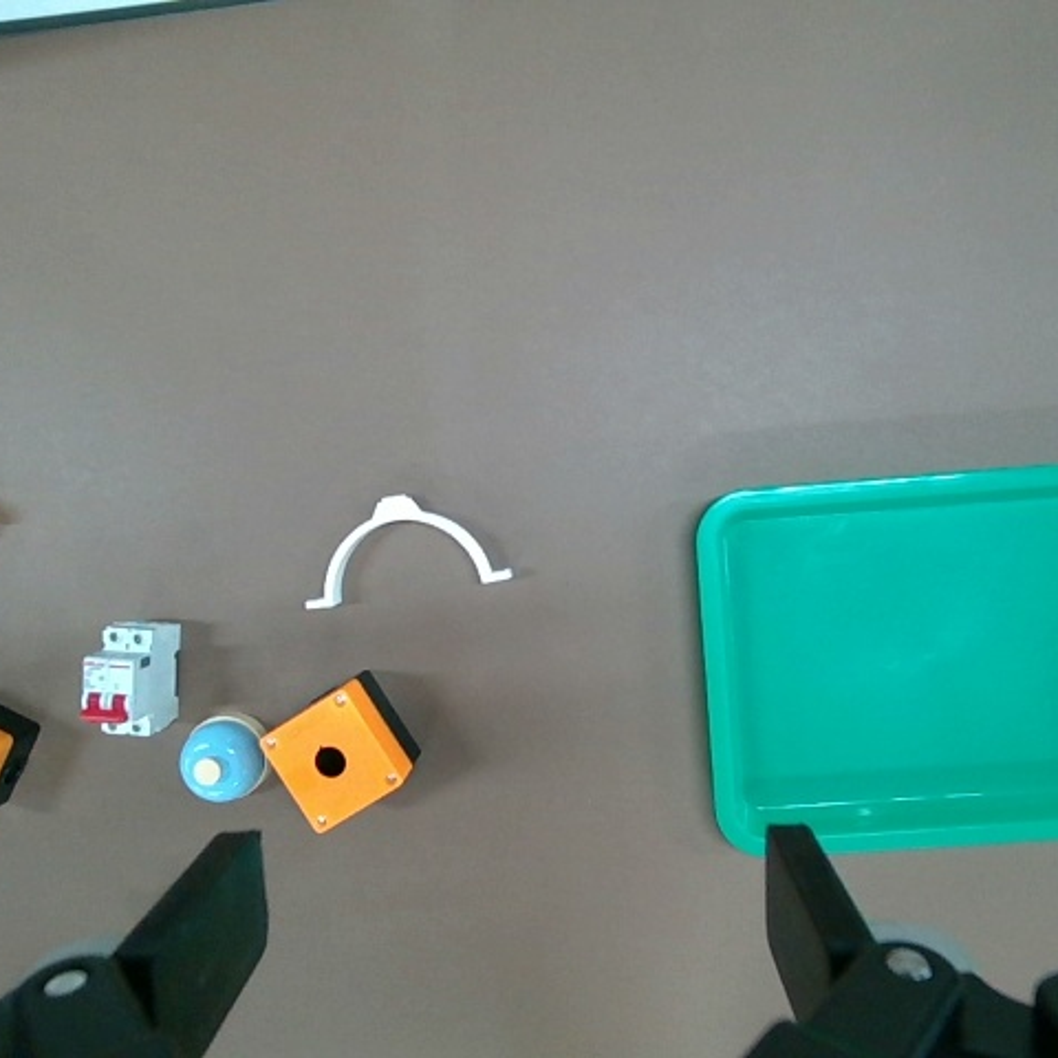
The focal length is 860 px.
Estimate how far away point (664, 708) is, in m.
0.628
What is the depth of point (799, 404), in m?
0.608
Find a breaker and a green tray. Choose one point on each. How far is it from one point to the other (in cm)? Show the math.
Breaker: pixel (128, 682), depth ≈ 57.8 cm
Green tray: pixel (946, 655), depth ≈ 61.5 cm
Difference in the image plane ≈ 57.3 cm
Depth difference = 61.5 − 57.8 = 3.7 cm
Total distance = √(difference in the image plane² + depth difference²) = √(57.3² + 3.7²) = 57.4 cm
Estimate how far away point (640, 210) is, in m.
0.604
